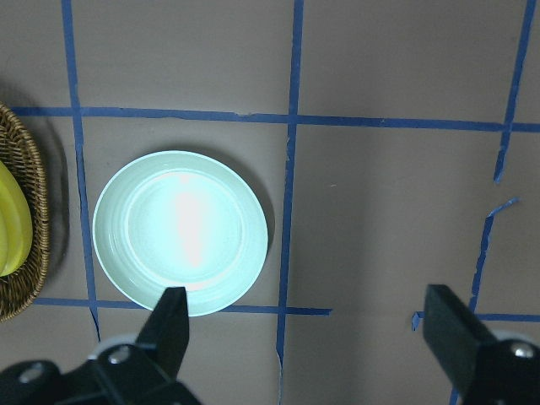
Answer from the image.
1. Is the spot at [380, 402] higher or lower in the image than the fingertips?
lower
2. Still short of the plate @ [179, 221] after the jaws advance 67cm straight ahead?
no
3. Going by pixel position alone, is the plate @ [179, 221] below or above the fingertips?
above
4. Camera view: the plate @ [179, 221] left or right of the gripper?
left
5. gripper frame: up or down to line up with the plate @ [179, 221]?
down
